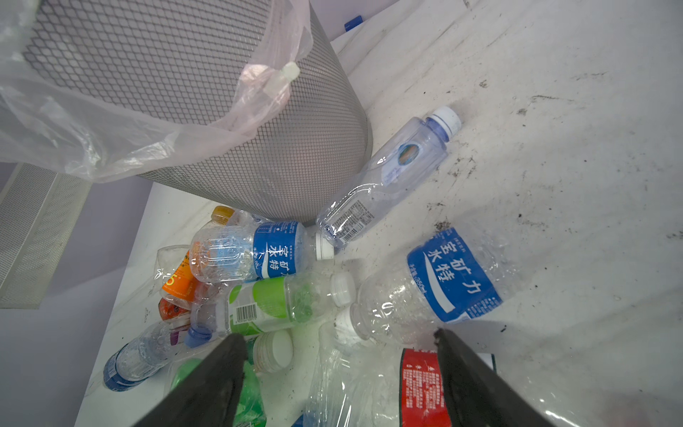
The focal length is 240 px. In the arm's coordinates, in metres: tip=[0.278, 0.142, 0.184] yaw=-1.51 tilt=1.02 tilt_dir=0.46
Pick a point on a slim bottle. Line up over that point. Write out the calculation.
Slim bottle: at (385, 177)
Spot straight below the gripper: (431, 332)
Error right in the image ≈ -0.014 m
Error up in the image ≈ 0.138 m
Image right, in the arm's axes = (cos(yaw), sin(yaw)) = (cos(-1.51), sin(-1.51)) = (0.061, -0.998)
Image up, in the arm's axes = (-sin(yaw), cos(yaw)) = (0.998, 0.061)
Move = error right · image right + error up · image up = -0.014 · (0.061, -0.998) + 0.138 · (0.998, 0.061) = (0.137, 0.022) m
New position = tip + move = (0.278, 0.142) + (0.137, 0.022) = (0.415, 0.164) m
Distance to move = √(0.137² + 0.022²) = 0.139 m
Lined up before moving (within 0.02 m)? 0.139 ≥ 0.02, so no
